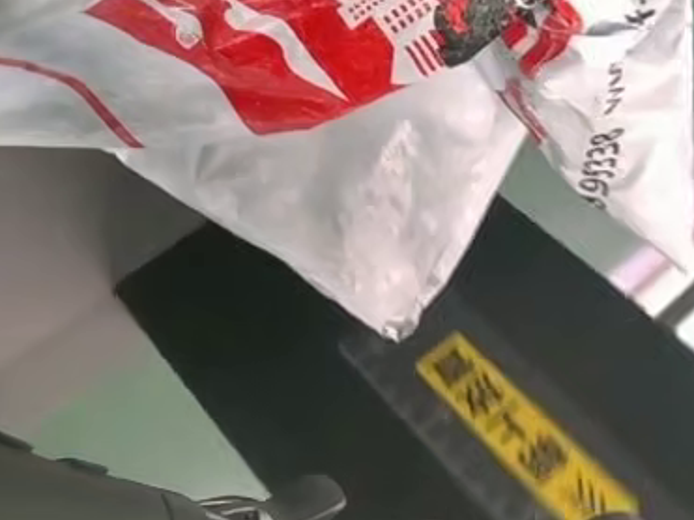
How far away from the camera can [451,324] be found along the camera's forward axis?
27.5 centimetres

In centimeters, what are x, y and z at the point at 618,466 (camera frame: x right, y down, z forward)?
(8.2, 6.2, 23.2)

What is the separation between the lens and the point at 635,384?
24.3 centimetres

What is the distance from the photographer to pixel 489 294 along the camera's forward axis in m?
0.276

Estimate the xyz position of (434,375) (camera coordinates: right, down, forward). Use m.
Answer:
(0.030, 0.039, 0.267)

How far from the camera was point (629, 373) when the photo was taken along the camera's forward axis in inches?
9.66

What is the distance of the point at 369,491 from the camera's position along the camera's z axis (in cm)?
25.5

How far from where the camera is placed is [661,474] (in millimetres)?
227

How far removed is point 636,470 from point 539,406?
0.036m

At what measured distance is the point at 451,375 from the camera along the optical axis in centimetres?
26.5

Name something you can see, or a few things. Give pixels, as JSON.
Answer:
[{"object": "package", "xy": [348, 126]}]

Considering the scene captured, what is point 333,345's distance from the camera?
0.940 ft
